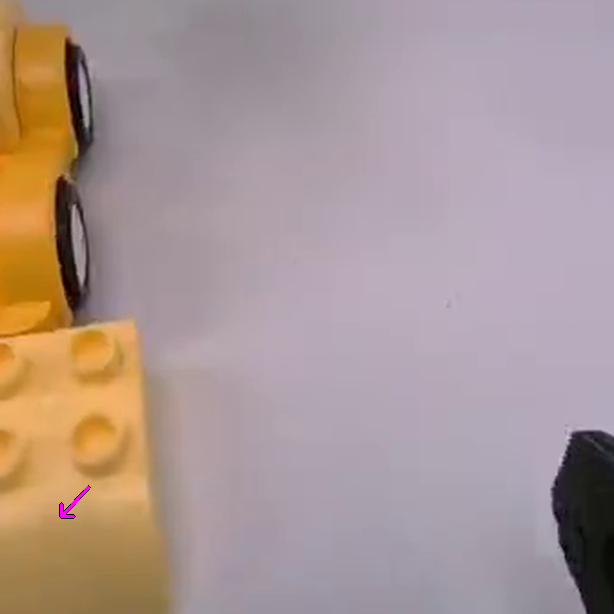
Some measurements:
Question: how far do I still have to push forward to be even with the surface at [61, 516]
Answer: 1.0 cm.

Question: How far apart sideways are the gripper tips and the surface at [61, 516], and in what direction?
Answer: 2.6 cm to the left.

